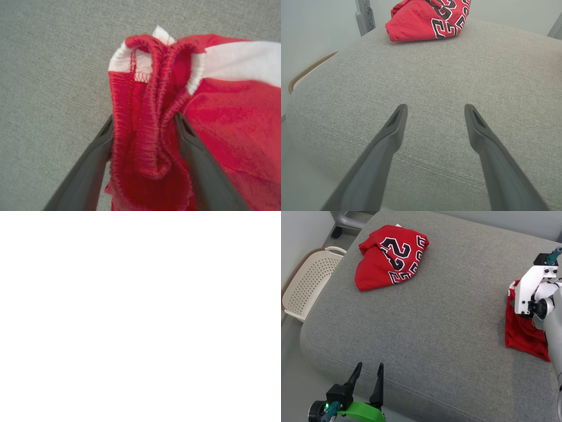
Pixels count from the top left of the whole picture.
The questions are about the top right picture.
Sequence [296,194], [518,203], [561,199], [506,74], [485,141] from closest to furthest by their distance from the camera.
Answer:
[518,203] → [485,141] → [561,199] → [506,74] → [296,194]

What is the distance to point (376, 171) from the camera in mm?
66

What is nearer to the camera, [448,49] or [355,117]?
[355,117]

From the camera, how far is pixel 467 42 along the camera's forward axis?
293 millimetres

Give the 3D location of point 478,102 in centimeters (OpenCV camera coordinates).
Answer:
(8.0, -0.4, 19.6)

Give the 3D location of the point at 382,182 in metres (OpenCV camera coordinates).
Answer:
(-0.019, 0.037, 0.070)

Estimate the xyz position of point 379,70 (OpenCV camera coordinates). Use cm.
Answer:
(-6.8, -5.7, 23.3)

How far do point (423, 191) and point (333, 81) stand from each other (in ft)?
0.666

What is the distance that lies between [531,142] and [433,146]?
12.1 centimetres

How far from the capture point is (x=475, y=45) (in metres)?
0.287

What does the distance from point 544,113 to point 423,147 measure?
17.4 cm

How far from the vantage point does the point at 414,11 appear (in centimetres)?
27.4

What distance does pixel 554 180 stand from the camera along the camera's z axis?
0.145m

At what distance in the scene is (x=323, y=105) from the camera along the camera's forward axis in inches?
7.95

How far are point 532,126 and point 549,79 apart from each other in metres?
0.114

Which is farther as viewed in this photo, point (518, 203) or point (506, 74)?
point (506, 74)

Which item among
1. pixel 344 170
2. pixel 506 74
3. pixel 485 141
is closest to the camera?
pixel 485 141

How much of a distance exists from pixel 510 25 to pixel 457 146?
2.476 feet

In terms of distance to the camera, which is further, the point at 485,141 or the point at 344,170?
the point at 344,170

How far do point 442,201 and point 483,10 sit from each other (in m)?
0.788

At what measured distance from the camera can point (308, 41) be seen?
20.10 inches

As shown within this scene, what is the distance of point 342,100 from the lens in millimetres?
203

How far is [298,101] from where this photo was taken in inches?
8.50
